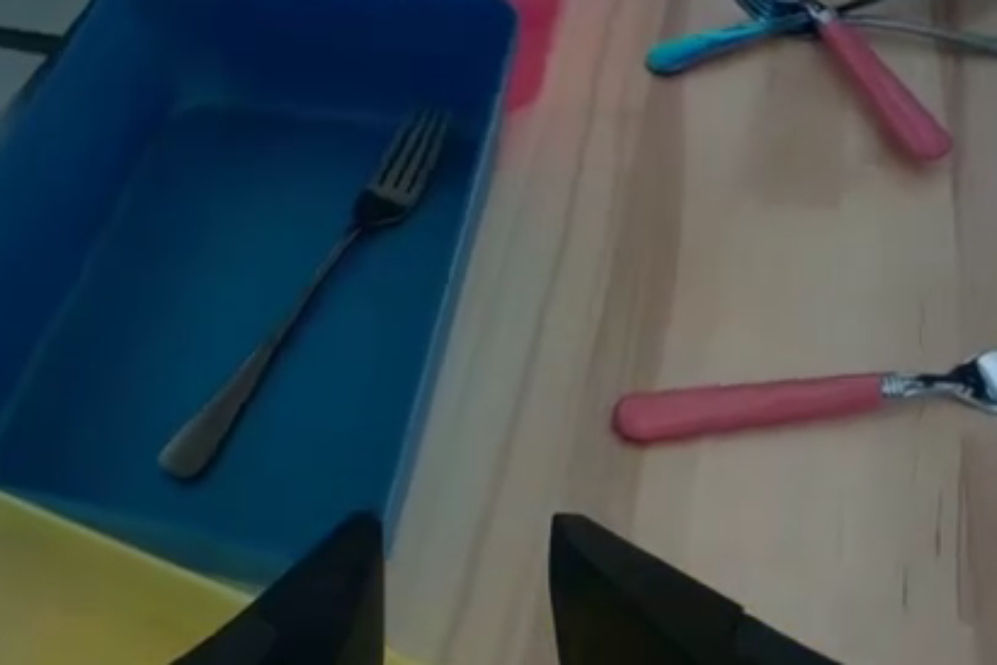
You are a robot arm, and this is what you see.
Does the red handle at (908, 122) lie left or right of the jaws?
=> right
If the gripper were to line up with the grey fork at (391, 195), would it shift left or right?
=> left
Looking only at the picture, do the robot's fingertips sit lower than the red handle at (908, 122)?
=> yes
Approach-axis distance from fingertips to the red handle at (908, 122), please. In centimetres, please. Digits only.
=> 28.1
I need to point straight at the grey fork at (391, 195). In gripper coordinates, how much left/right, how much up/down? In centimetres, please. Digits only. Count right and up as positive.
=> (-2.2, 3.0)
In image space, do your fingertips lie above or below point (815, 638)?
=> above
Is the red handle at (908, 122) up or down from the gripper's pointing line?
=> up
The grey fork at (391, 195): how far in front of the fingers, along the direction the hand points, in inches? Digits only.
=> 10.3
